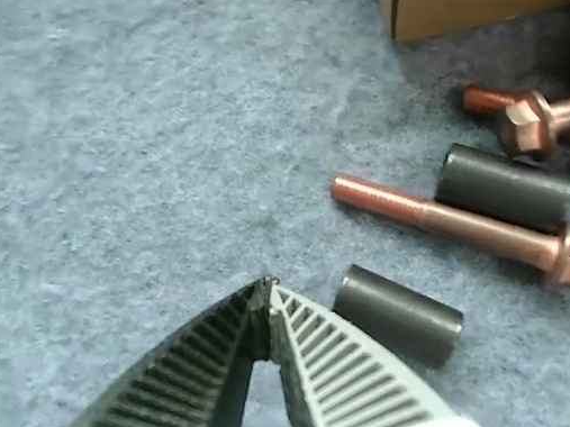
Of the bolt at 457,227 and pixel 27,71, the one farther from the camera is pixel 27,71.
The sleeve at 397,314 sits 13.8 centimetres from the camera.
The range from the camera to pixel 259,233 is 16.5 centimetres.
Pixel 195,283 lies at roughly 16.5 centimetres from the camera.
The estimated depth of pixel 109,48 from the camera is 18.9 centimetres.
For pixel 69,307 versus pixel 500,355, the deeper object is pixel 69,307.
